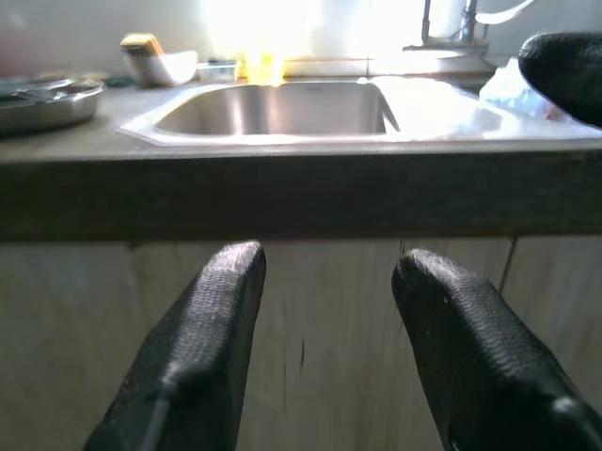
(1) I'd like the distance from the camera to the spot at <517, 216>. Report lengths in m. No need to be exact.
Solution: Estimated at 0.35 m.
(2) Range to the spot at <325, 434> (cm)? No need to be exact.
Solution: Depth: 53 cm.
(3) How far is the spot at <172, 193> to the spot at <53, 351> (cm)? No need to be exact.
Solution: 29 cm or so.
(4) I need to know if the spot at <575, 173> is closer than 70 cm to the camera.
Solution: yep
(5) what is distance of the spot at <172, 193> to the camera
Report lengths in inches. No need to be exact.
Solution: I'd say 13 in.
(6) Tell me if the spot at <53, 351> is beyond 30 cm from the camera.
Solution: yep
